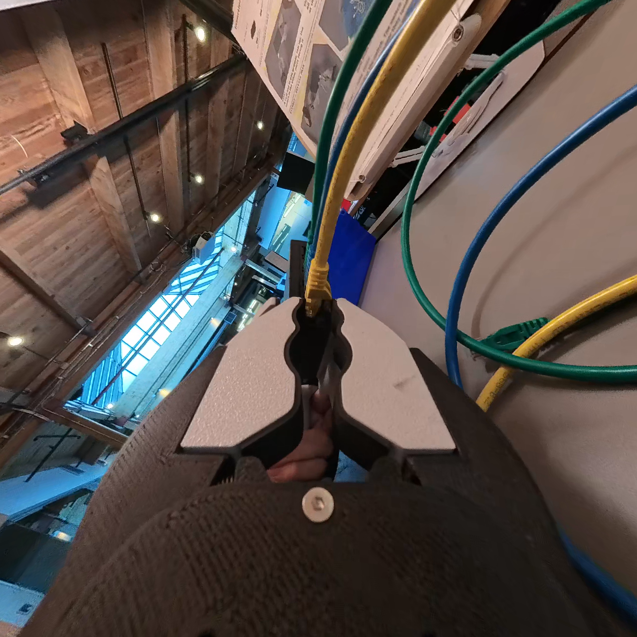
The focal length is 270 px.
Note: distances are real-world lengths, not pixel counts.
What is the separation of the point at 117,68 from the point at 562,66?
13.698 ft

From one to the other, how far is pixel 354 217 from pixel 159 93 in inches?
125.65

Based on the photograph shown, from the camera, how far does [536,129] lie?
0.245m

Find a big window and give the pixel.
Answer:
(151, 321)

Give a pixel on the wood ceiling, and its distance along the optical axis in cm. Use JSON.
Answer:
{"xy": [69, 103], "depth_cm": 239.7}

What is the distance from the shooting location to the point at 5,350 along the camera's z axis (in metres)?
3.435

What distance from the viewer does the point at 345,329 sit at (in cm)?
10.4

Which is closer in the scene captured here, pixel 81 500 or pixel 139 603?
pixel 139 603

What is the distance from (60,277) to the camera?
11.901 feet

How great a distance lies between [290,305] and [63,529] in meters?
6.603

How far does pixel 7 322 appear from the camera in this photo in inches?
128.11

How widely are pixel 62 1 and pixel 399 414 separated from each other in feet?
12.497

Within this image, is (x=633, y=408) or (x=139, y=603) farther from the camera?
(x=633, y=408)

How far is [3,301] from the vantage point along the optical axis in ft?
10.049

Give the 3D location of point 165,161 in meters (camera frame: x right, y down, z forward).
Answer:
(-2.398, -2.460, 4.176)

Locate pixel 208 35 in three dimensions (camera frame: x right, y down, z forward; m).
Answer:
(-1.496, -3.844, 3.624)

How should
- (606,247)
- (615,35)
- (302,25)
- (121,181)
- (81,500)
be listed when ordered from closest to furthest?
(606,247) → (615,35) → (302,25) → (121,181) → (81,500)

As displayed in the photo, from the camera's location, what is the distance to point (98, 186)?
3.237 m

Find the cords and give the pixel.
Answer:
(465,276)

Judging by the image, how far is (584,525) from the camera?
0.286 ft
